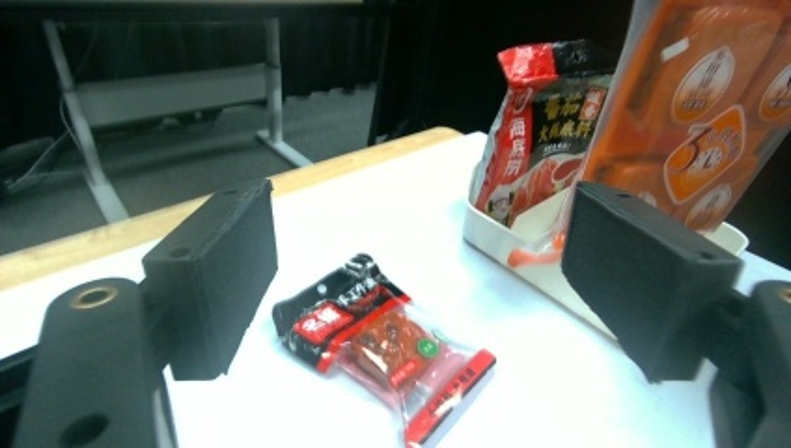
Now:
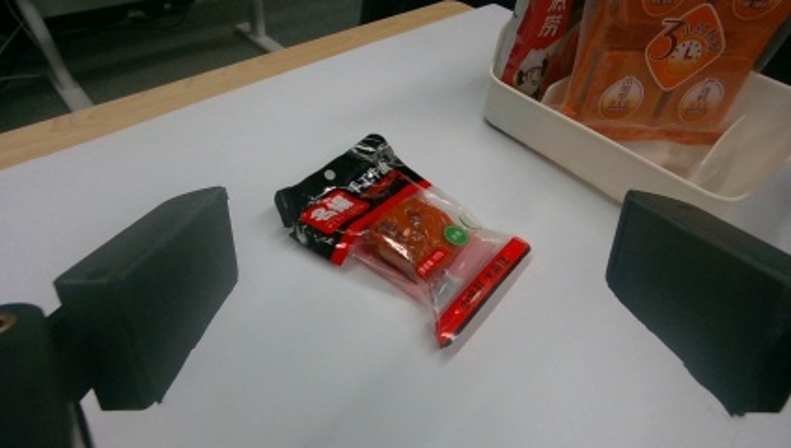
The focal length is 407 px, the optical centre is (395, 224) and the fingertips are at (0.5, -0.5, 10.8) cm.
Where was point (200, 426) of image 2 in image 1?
out of view
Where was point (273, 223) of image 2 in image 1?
[270, 331]
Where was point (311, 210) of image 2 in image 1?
[303, 320]
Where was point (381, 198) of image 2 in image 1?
[365, 311]
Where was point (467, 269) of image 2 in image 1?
[437, 379]
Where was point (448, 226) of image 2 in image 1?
[421, 339]
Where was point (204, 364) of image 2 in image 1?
out of view
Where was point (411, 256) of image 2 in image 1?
[385, 367]
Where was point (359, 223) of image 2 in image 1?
[343, 334]
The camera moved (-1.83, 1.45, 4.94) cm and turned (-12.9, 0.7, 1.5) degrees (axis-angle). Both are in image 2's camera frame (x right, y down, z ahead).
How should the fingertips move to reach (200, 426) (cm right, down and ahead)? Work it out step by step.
In image 1: out of view, so can't triangulate
Depth: about 19.4 cm
Right of the camera: about -9.4 cm
Down from the camera: about 9.8 cm
From the fingertips = (right, down, depth) - fingertips = (-9.4, 9.8, 19.4) - (0.5, -0.5, 10.8) = (-9.9, 10.3, 8.6) cm
If I closed now, would that point be between the fingertips? no
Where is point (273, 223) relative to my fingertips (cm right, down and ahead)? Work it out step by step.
In image 1: (270, 331)
Lens distortion: small, but the shift is too small to rely on once the turn is undone
Depth: about 28.6 cm
Right of the camera = (x - centre x) * depth / focal length = (273 - 395) * 28.6 / 407 = -8.6 cm
Down from the camera = (y - centre y) * depth / focal length = (223 - 224) * 28.6 / 407 = -0.1 cm
From the fingertips = (right, down, depth) - fingertips = (-8.6, -0.1, 28.6) - (0.5, -0.5, 10.8) = (-9.1, 0.4, 17.8) cm
If I closed now, would that point be between the fingertips? no
